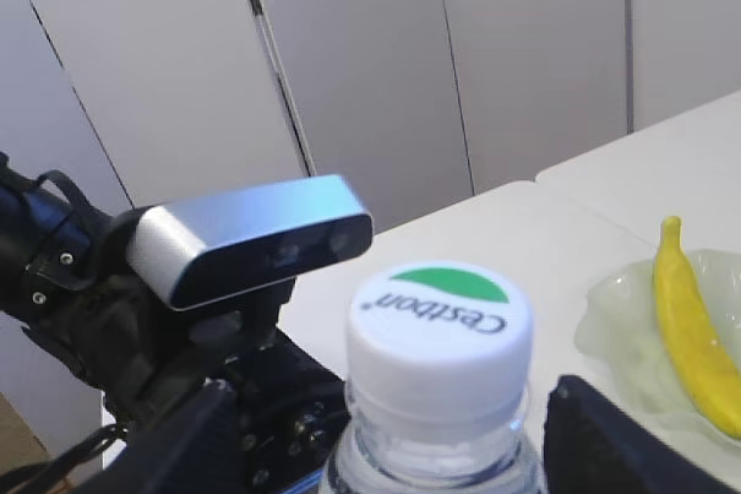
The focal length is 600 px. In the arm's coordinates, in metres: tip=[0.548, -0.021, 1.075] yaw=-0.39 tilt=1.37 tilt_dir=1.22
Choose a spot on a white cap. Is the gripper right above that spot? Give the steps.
White cap: at (439, 368)
Where the gripper would land: below the image
Offset right in the image ≈ 0.011 m
Offset up in the image ≈ -0.008 m (measured parallel to the ground, though from here the point appears above the landing spot)
Image right, in the arm's axes = (cos(yaw), sin(yaw)) = (cos(-0.39), sin(-0.39)) = (0.925, -0.380)
Image up, in the arm's axes = (-sin(yaw), cos(yaw)) = (0.380, 0.925)
Move = offset right × image right + offset up × image up = 0.011 × (0.925, -0.380) + (-0.008) × (0.380, 0.925) = (0.007, -0.012) m
New position = tip + move = (0.548, -0.021) + (0.007, -0.012) = (0.555, -0.033) m
Distance to move = √(0.007² + (-0.012)²) = 0.014 m
Lined up (within 0.02 m)? 0.014 < 0.02, so yes
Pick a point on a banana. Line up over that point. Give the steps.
Banana: at (719, 391)
Where the gripper would land: below the image
Offset right in the image ≈ 0.201 m
Offset up in the image ≈ 0.219 m
Image right, in the arm's axes = (cos(yaw), sin(yaw)) = (cos(-0.39), sin(-0.39)) = (0.925, -0.380)
Image up, in the arm's axes = (-sin(yaw), cos(yaw)) = (0.380, 0.925)
Move = offset right × image right + offset up × image up = 0.201 × (0.925, -0.380) + 0.219 × (0.380, 0.925) = (0.269, 0.126) m
New position = tip + move = (0.548, -0.021) + (0.269, 0.126) = (0.817, 0.105) m
Distance to move = √(0.269² + 0.126²) = 0.297 m
Lined up before moving (within 0.02 m)? 0.297 ≥ 0.02, so no
